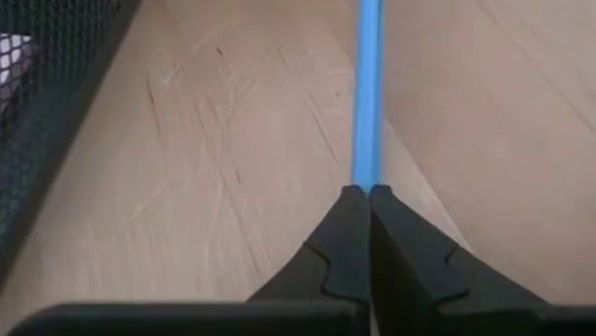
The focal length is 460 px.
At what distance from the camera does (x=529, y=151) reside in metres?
0.107

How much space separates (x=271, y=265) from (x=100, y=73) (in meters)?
0.075

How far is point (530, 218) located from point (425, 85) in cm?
4.2

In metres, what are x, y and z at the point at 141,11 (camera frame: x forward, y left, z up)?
(0.141, 0.048, 0.048)

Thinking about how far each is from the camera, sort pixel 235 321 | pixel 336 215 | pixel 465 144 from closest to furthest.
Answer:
pixel 235 321 → pixel 336 215 → pixel 465 144

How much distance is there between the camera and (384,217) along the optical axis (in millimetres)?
87

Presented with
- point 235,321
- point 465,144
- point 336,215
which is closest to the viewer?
point 235,321

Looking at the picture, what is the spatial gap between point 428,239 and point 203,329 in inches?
1.98

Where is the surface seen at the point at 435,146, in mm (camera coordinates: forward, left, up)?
(110, -34, 5)

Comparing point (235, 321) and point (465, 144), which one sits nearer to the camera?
point (235, 321)

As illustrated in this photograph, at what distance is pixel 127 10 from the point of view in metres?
0.141

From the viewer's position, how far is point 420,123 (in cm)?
11.3

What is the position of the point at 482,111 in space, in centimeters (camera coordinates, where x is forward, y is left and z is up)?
(11.3, -4.7, 1.4)

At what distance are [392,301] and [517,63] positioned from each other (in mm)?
77

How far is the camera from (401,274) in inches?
2.96

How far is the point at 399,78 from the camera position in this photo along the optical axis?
120 millimetres

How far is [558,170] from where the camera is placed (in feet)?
0.343

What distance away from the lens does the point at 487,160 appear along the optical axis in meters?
0.107

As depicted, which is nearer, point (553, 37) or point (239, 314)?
point (239, 314)

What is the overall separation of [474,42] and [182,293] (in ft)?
0.325

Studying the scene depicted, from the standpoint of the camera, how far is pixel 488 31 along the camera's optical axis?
0.124 m

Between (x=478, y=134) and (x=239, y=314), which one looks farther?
(x=478, y=134)
